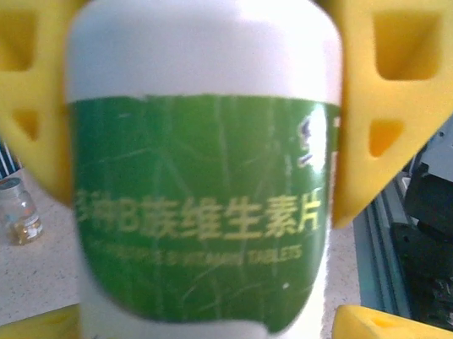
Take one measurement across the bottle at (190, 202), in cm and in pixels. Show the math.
Real size ≈ 4.1 cm
Opposite edges: (74, 202), (329, 202)
Size in pixels = 329 − 74 = 255 px
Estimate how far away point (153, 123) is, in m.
0.042
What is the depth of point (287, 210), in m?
0.050
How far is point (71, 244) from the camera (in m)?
0.498
